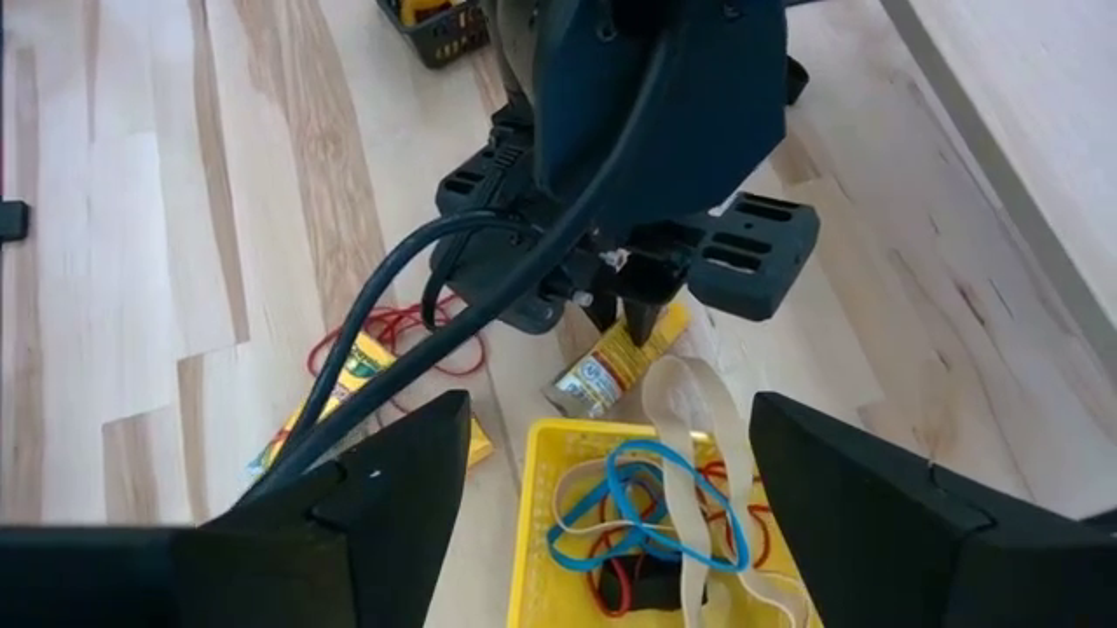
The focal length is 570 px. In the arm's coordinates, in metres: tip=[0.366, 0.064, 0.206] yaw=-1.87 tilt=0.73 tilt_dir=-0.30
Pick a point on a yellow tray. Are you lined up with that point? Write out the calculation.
Yellow tray: pixel (552, 602)
Going straight down, the gripper lands at: (578, 491)
Offset right in the image ~ -0.014 m
Offset up in the image ~ -0.054 m
Image right, in the arm's axes = (cos(yaw), sin(yaw)) = (cos(-1.87), sin(-1.87)) = (-0.295, -0.956)
Image up, in the arm's axes = (-sin(yaw), cos(yaw)) = (0.956, -0.295)
Move = offset right * image right + offset up * image up = -0.014 * (-0.295, -0.956) + (-0.054) * (0.956, -0.295) = (-0.047, 0.029) m
Goal = tip + move = (0.366, 0.064) + (-0.047, 0.029) = (0.319, 0.093) m
Length of the move = sqrt((-0.047)**2 + 0.029**2) = 0.055 m
Lined up (within 0.02 m)? 0.055 >= 0.02, so no
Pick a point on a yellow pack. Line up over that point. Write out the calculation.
Yellow pack: pixel (367, 356)
Going straight down, the gripper lands at: (578, 491)
Offset right in the image ~ -0.118 m
Offset up in the image ~ 0.069 m
Image right, in the arm's axes = (cos(yaw), sin(yaw)) = (cos(-1.87), sin(-1.87)) = (-0.295, -0.956)
Image up, in the arm's axes = (-sin(yaw), cos(yaw)) = (0.956, -0.295)
Move = offset right * image right + offset up * image up = -0.118 * (-0.295, -0.956) + 0.069 * (0.956, -0.295) = (0.101, 0.092) m
Goal = tip + move = (0.366, 0.064) + (0.101, 0.092) = (0.467, 0.156) m
Length of the move = sqrt(0.101**2 + 0.092**2) = 0.137 m
Lined up before moving (within 0.02 m)? 0.137 >= 0.02, so no
